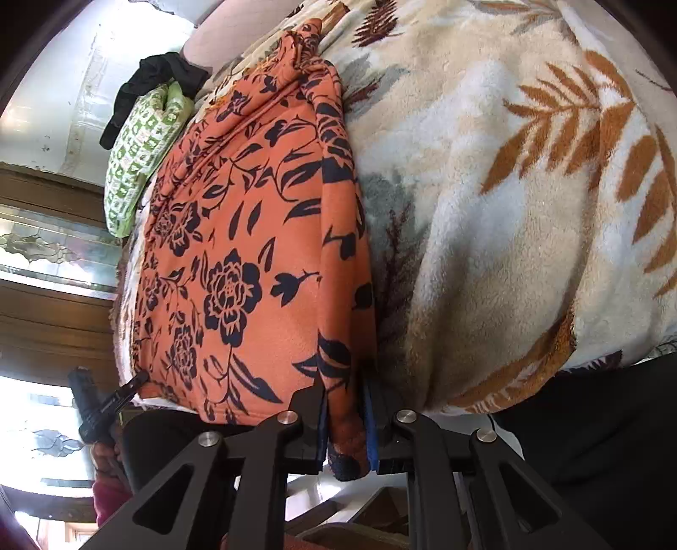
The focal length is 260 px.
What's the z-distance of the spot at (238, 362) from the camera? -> Roughly 169 mm
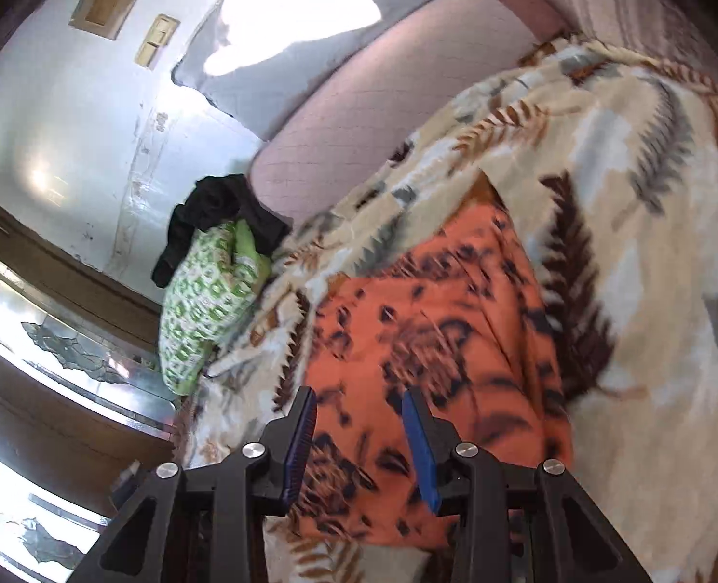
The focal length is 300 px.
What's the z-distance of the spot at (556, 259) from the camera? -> Roughly 202 mm
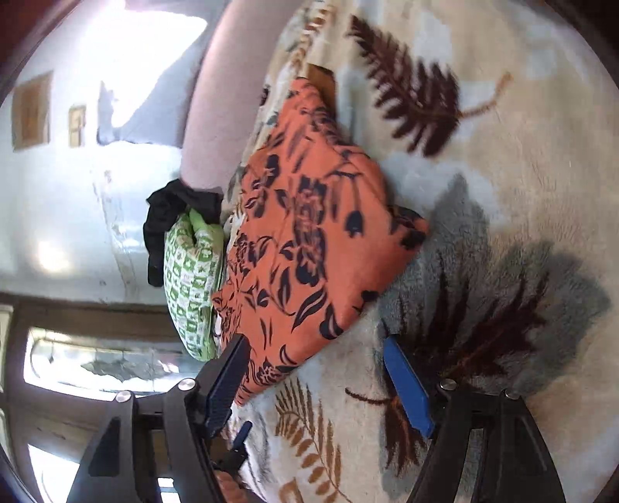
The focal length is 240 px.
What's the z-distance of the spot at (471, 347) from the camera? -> Roughly 83 mm
